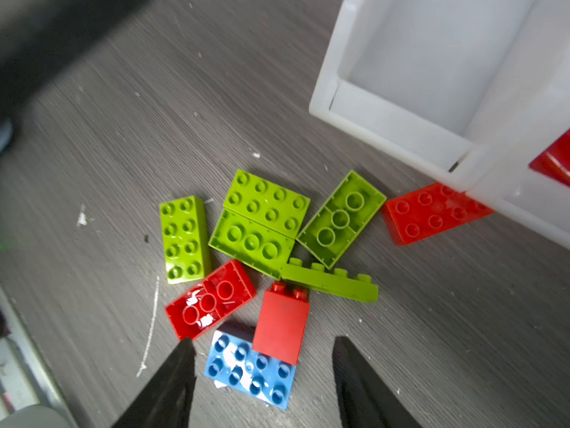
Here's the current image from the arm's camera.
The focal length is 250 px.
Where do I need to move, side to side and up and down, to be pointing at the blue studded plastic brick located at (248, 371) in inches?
0.5 in to the left, 3.5 in down
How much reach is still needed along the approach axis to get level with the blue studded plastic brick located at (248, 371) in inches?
1.9 in
